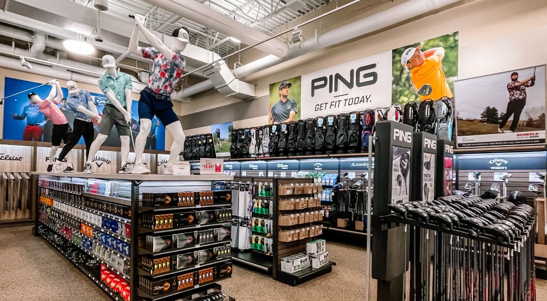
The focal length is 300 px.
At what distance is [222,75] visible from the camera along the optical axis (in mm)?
8391

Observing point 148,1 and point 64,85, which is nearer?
point 148,1

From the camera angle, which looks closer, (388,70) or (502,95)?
(502,95)

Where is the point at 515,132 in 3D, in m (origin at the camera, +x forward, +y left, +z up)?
(4.21, -3.36, 0.25)

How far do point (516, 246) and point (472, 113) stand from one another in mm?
3746

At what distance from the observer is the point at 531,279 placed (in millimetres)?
2260

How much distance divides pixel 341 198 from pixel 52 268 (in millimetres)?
4555

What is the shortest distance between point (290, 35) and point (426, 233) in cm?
728

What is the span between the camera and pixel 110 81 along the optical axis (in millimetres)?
3848

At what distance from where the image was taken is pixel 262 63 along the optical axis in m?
7.90

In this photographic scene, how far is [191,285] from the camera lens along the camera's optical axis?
8.86ft

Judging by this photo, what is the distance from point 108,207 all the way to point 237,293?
1.60 metres

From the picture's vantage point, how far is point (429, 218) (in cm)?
166

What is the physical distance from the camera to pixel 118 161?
10.1m

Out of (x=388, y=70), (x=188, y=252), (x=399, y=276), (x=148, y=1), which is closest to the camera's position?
(x=399, y=276)

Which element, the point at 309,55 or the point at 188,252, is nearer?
the point at 188,252

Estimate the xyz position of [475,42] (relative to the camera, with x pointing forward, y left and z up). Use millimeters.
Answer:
(5152, -3419, 1832)

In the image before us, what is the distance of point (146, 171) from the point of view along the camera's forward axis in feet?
9.21

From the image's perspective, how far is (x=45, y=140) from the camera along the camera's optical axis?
894 centimetres

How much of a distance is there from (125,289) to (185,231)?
2.62ft

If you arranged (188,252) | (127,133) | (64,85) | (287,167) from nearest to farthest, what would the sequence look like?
1. (188,252)
2. (127,133)
3. (287,167)
4. (64,85)

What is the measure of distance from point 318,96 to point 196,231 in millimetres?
5378

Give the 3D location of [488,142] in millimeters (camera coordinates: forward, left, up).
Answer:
(4422, -3133, 115)
